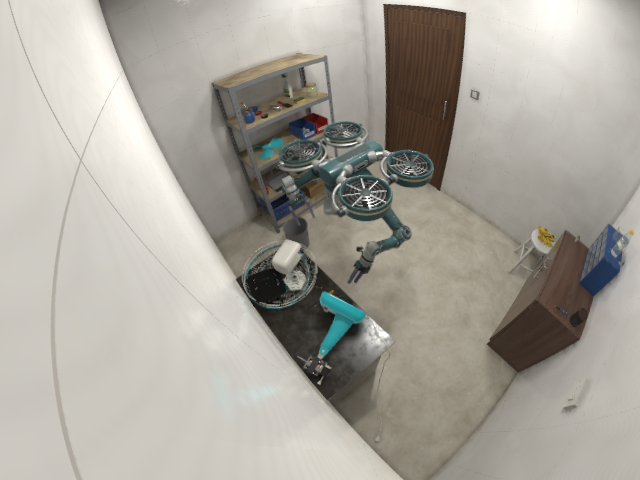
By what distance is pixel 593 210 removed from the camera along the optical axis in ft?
4.54

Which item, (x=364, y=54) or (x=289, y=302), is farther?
(x=364, y=54)

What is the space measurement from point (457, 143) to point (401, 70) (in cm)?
97.0

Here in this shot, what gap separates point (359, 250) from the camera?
1312 millimetres

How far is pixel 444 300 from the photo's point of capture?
6.875 ft

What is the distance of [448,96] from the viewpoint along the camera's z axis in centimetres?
209.7

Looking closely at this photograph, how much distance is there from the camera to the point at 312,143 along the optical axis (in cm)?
145.2

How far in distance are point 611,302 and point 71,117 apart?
1.95m

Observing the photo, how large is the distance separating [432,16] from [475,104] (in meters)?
0.91

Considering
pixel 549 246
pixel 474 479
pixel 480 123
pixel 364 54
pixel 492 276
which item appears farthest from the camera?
pixel 364 54

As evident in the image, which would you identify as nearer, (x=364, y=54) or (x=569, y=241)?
(x=569, y=241)

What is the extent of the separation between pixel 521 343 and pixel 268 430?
80.15 inches

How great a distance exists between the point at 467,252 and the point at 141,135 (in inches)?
105.54

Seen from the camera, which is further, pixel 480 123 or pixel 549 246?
pixel 480 123

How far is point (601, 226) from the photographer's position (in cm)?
135.7

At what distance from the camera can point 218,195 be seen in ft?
8.34

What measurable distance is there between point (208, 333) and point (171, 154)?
2290 mm

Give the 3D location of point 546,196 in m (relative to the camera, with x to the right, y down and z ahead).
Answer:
(2.056, -0.395, 1.775)

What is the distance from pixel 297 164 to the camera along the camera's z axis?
1.34 meters

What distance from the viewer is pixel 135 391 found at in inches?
2.25

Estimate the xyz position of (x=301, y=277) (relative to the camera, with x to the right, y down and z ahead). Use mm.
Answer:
(-107, 217, 1525)

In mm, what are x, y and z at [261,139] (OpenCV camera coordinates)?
(-583, -1001, 2477)

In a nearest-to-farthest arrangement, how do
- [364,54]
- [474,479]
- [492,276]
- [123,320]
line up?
[123,320] → [474,479] → [492,276] → [364,54]
